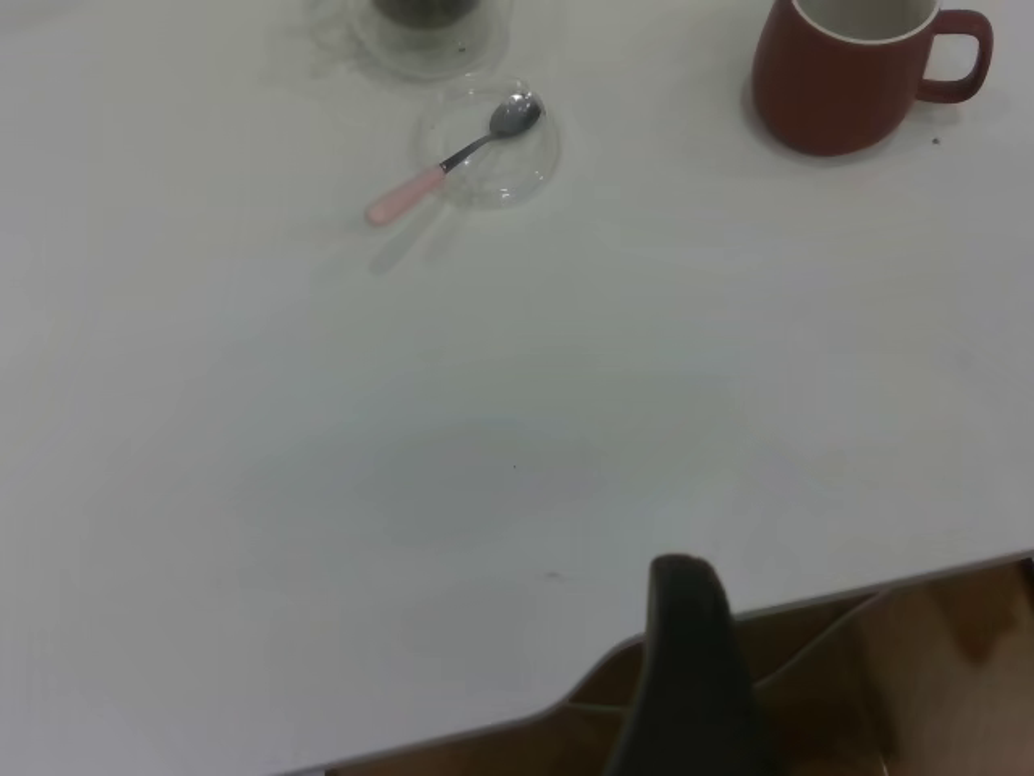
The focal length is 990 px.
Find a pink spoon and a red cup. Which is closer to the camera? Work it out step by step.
Pink spoon: pixel (440, 170), depth: about 58.0 cm
Red cup: pixel (840, 81), depth: about 52.2 cm
Comparison: 52.2 < 58.0
Closer: red cup
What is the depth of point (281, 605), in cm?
47.7
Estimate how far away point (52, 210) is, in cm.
57.6
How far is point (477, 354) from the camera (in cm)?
53.2
